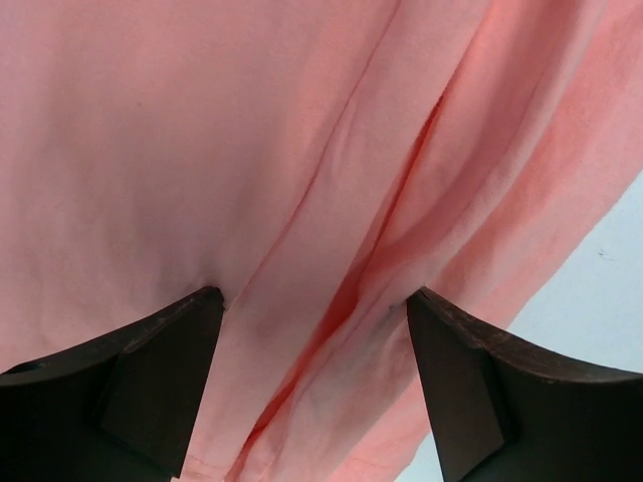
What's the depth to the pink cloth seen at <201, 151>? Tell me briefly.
The pink cloth seen at <201, 151> lies at roughly 119 millimeters from the camera.
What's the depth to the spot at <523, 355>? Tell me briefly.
The spot at <523, 355> lies at roughly 79 millimeters from the camera.
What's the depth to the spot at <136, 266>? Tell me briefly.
The spot at <136, 266> lies at roughly 131 millimeters from the camera.
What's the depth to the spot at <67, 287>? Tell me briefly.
The spot at <67, 287> lies at roughly 132 millimeters from the camera.
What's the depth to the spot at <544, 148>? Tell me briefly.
The spot at <544, 148> lies at roughly 129 millimeters from the camera.
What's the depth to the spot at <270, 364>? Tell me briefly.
The spot at <270, 364> lies at roughly 153 millimeters from the camera.
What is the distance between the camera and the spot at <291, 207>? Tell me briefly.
The spot at <291, 207> lies at roughly 128 millimeters from the camera.
